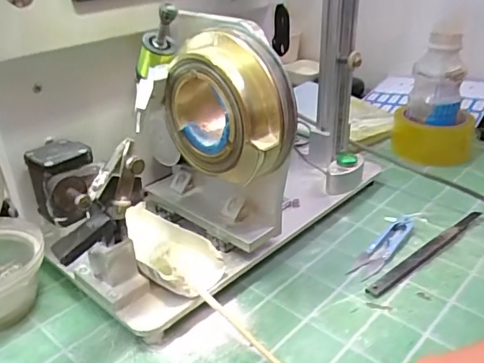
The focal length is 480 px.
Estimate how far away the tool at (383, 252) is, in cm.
46.0
